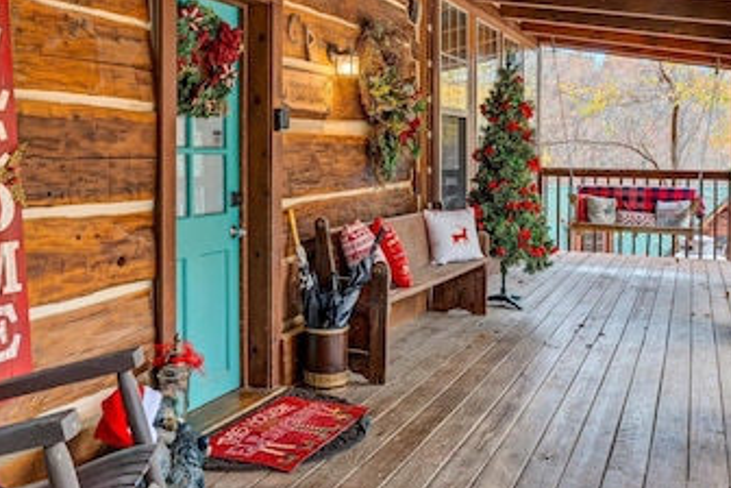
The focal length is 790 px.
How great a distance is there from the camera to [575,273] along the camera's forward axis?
7.99m

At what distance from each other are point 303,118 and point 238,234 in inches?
31.3

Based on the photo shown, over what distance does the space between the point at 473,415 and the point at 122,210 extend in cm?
186

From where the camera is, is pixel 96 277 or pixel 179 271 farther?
pixel 179 271

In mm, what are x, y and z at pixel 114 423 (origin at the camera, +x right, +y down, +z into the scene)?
(-817, 577, 2688)

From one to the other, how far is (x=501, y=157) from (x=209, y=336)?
3.49m

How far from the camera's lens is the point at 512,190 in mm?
6516

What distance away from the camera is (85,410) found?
113 inches

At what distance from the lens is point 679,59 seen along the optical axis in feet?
32.1

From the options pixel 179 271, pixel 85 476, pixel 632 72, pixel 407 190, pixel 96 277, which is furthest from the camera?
pixel 632 72

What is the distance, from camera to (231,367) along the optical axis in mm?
3994

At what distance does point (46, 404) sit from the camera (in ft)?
8.86

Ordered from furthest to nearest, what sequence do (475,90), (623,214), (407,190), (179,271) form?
(623,214) → (475,90) → (407,190) → (179,271)

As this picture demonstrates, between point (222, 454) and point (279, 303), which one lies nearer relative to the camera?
point (222, 454)

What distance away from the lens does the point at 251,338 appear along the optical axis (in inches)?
160

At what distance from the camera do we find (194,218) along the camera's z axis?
3623 mm

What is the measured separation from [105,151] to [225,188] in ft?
3.51

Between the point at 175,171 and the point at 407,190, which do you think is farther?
the point at 407,190

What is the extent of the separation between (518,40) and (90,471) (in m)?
8.39

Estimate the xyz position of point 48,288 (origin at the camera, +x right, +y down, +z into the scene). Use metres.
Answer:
(-1.02, 0.14, 2.63)

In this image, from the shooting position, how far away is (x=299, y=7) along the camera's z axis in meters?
4.18

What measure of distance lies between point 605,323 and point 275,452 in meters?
3.20

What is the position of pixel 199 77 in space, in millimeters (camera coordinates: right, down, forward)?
(-732, -738, 3462)
